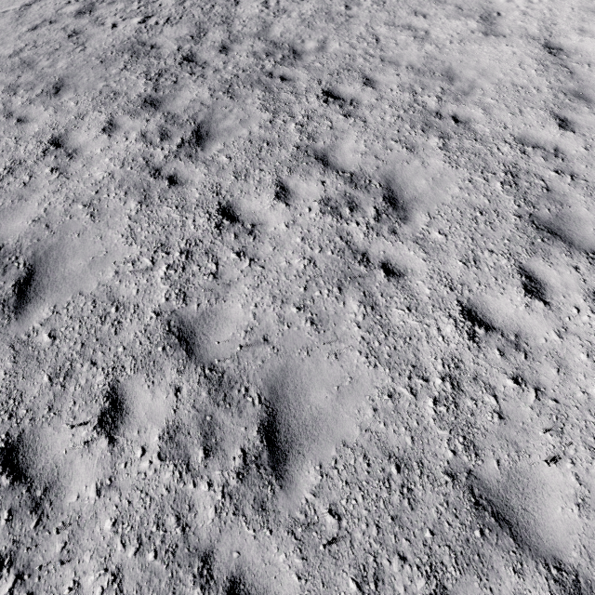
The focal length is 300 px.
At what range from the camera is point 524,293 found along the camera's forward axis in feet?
13.9

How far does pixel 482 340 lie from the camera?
3.96m

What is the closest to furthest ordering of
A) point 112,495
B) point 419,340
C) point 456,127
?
point 112,495, point 419,340, point 456,127

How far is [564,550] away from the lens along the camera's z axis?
297 centimetres

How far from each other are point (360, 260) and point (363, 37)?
758 centimetres

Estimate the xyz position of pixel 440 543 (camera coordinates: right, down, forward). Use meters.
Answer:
(1.44, 2.49, 3.01)

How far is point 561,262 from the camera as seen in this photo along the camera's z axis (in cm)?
444

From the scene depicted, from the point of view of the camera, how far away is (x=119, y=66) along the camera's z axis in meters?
7.65

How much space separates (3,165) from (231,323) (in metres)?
5.67

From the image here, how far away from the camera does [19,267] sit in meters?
4.44

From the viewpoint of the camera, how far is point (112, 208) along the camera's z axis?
506cm

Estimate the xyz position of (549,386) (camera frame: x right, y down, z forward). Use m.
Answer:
(3.11, 1.09, 3.67)

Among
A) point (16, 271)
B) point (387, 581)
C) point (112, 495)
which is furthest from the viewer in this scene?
point (16, 271)

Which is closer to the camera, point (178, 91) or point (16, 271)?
point (16, 271)

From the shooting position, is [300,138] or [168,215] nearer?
[168,215]

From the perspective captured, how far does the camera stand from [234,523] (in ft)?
9.96

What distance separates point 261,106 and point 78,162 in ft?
12.7

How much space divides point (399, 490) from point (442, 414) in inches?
39.5

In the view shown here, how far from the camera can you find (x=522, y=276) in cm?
436

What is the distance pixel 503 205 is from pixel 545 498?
4.20 m

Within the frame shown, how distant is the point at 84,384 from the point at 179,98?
21.1ft

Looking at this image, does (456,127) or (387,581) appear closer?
(387,581)

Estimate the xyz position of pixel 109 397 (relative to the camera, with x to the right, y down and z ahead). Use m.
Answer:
(-2.27, 1.21, 3.59)
